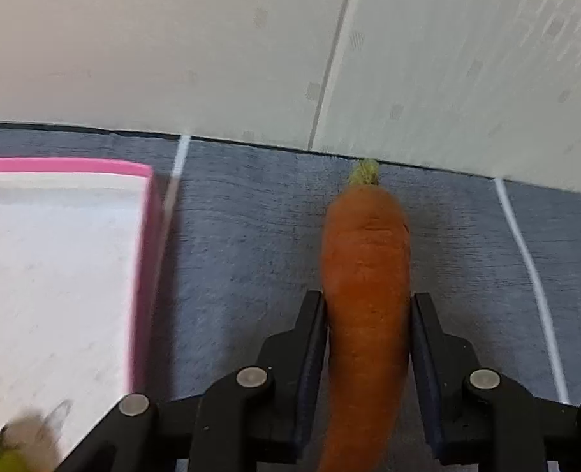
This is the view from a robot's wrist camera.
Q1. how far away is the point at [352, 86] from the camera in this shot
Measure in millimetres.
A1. approximately 188 mm

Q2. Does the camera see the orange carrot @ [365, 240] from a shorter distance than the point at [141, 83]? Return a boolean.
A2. true

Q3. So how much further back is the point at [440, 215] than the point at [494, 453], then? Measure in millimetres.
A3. approximately 158 mm

